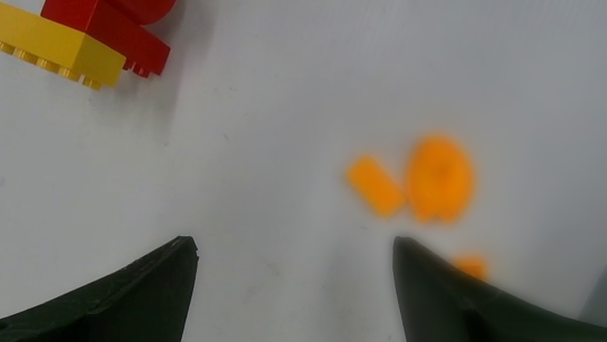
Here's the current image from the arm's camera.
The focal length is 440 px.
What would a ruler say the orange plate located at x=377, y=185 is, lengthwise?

About 1.3 in.

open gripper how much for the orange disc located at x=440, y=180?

That'd be about 1.3 in.

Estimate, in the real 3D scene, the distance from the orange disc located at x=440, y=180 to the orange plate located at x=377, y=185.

About 1.3 in apart.

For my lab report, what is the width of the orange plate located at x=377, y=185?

The orange plate located at x=377, y=185: about 0.7 in.

